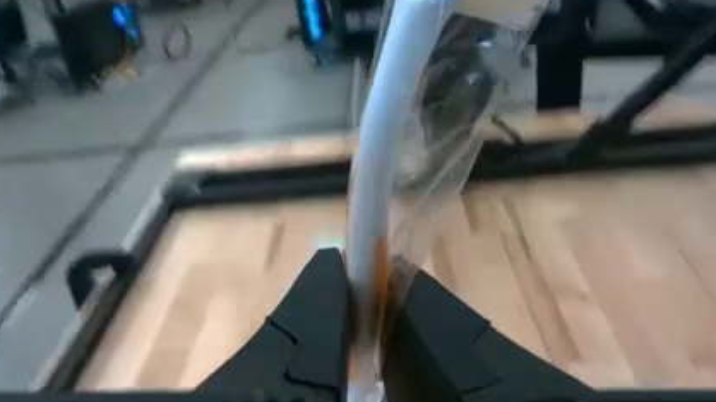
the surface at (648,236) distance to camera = 575mm.
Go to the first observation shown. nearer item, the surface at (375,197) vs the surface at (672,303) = The surface at (375,197).
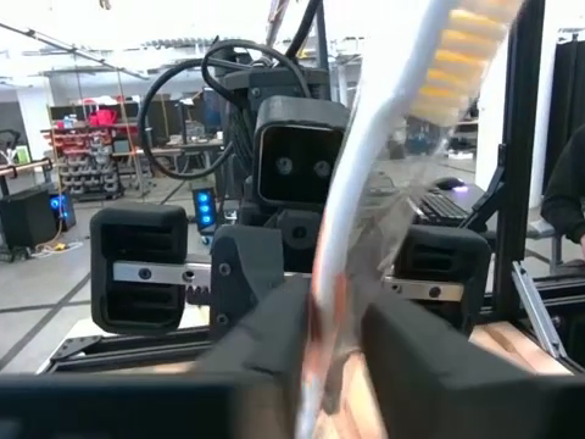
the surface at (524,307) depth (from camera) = 644mm.
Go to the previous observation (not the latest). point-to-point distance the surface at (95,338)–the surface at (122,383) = 71mm.
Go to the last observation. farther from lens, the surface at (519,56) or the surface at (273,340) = The surface at (519,56).
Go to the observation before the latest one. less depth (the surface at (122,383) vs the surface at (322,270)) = The surface at (322,270).
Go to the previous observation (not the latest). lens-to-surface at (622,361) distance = 454mm.
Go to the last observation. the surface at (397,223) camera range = 96mm.
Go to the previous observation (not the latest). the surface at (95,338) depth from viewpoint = 514mm.
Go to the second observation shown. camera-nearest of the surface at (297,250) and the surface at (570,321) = The surface at (297,250).
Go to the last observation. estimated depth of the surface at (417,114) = 84mm.
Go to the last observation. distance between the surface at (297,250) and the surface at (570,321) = 670mm.
